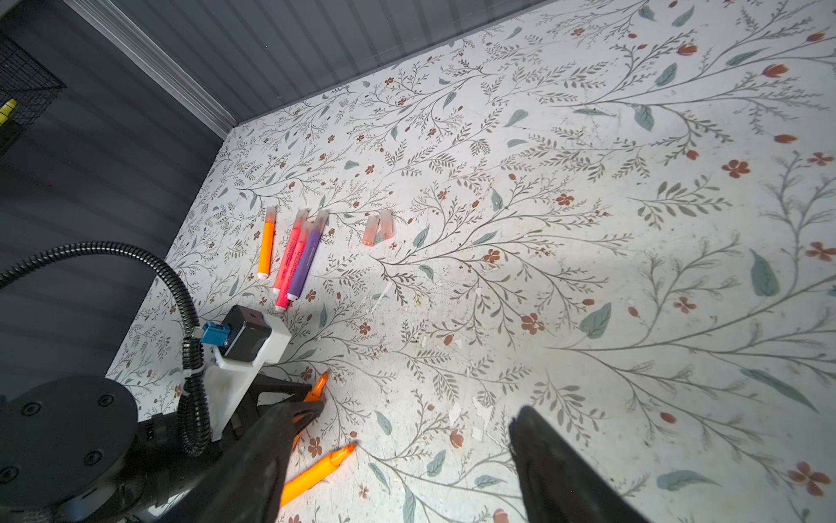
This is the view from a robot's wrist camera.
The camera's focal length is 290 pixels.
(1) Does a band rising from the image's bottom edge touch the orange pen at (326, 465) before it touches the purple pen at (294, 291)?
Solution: yes
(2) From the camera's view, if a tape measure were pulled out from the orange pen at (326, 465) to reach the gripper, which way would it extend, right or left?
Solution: right
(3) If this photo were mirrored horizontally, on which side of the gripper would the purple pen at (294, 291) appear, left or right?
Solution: right
